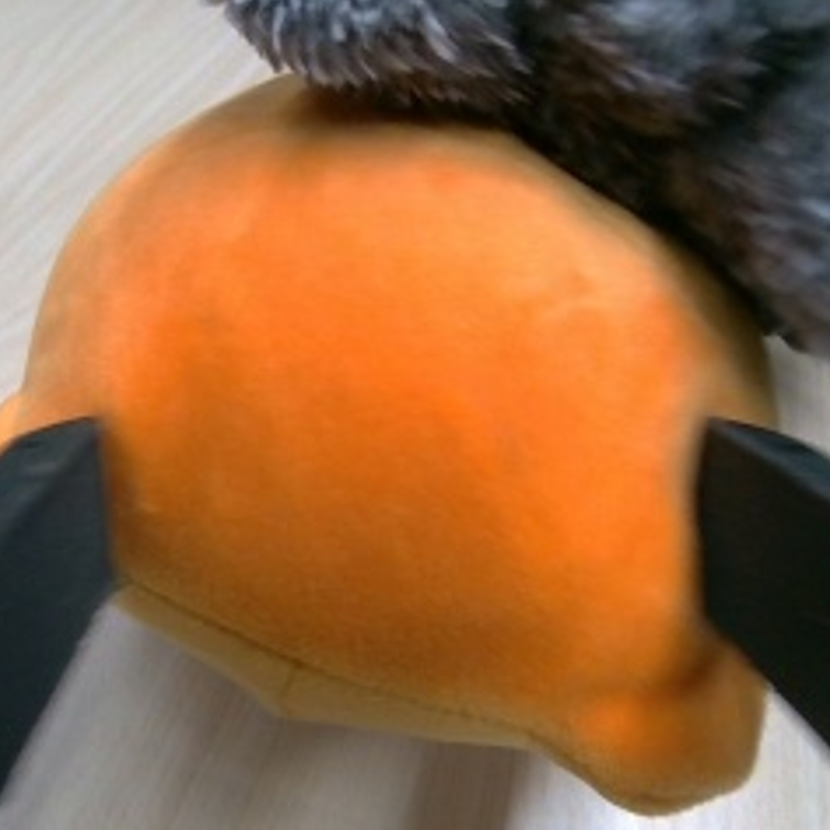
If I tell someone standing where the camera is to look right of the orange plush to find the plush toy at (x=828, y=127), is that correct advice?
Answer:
Yes.
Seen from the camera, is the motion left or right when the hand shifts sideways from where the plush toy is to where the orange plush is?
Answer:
Left.
